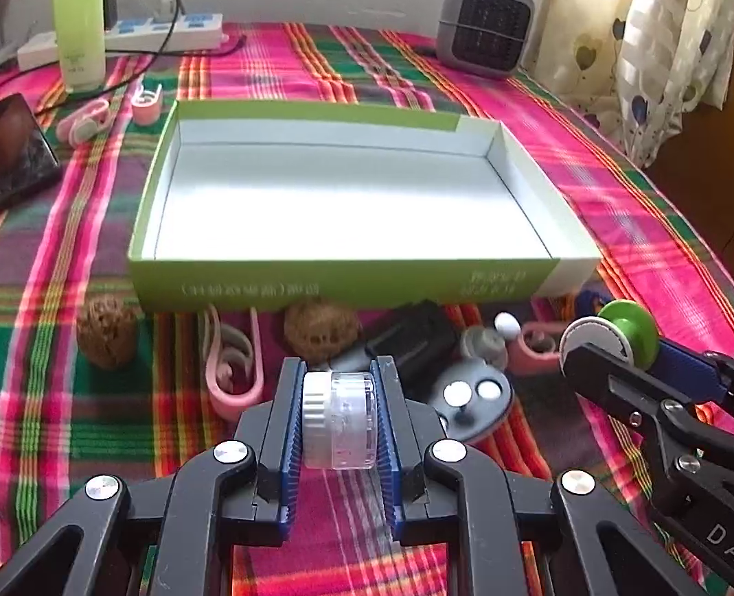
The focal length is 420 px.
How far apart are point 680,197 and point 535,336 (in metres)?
1.051

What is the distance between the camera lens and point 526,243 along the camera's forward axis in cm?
26.2

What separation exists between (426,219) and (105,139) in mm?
235

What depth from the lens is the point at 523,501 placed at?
69mm

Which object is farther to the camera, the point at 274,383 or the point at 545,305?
the point at 545,305

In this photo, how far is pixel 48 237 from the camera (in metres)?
0.187

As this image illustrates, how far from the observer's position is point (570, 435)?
181 millimetres

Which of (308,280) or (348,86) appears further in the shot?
(348,86)

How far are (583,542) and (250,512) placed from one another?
56mm

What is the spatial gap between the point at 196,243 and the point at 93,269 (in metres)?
0.058

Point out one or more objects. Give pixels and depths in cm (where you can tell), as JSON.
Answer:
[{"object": "small clear jar", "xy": [340, 418]}, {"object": "green box", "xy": [358, 207], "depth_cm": 25.0}]

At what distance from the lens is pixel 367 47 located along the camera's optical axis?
468mm

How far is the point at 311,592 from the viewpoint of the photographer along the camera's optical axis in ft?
0.398

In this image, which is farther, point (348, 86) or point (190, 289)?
point (348, 86)

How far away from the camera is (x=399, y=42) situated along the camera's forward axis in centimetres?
50.8

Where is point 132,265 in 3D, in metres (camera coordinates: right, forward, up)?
(-0.093, 0.149, 0.012)

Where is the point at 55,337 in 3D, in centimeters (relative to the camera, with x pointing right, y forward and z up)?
(-14.1, 15.5, -2.1)

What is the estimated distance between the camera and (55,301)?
16.6 cm
